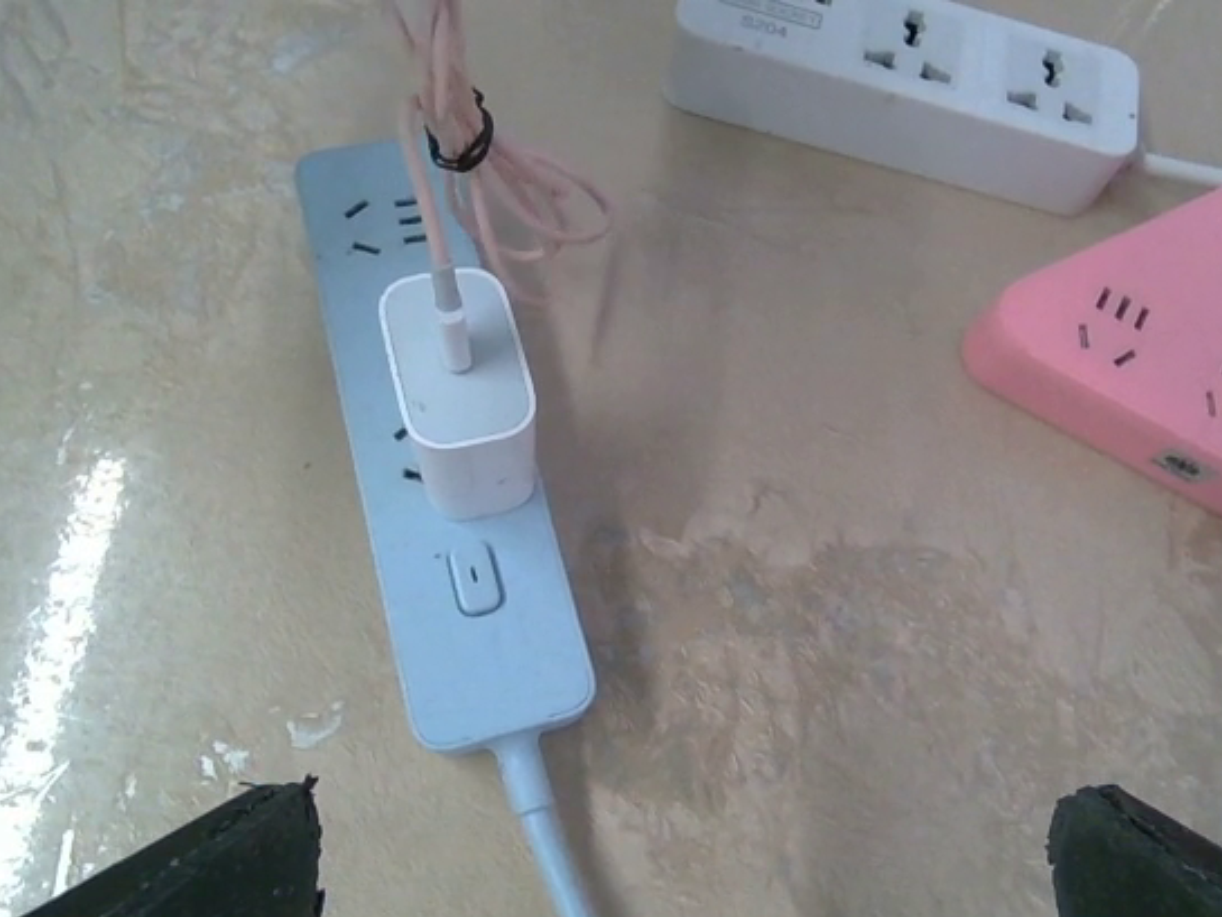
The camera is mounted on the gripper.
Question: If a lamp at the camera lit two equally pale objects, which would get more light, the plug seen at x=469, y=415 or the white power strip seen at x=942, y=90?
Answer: the plug

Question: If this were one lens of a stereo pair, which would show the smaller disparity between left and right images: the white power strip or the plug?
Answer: the white power strip

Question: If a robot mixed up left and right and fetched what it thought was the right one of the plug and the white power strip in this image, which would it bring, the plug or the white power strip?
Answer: the plug

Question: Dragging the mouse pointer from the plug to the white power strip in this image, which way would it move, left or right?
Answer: right

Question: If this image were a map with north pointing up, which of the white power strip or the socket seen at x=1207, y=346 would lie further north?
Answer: the white power strip

